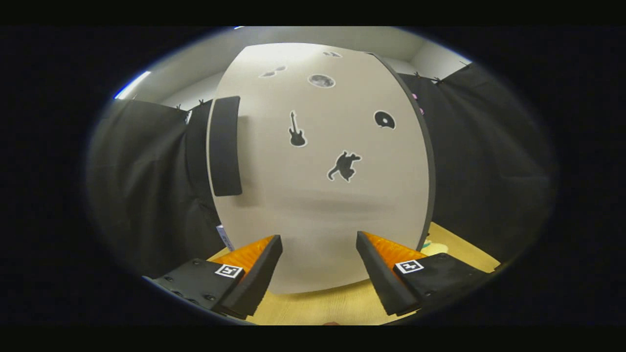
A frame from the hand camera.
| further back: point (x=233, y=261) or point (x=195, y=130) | point (x=195, y=130) |
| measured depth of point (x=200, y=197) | 952 mm |
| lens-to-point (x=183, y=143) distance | 961 mm |
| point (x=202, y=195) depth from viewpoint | 951 mm |
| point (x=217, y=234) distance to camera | 960 mm |
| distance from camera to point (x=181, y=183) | 894 mm |
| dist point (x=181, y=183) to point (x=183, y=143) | 399 mm |
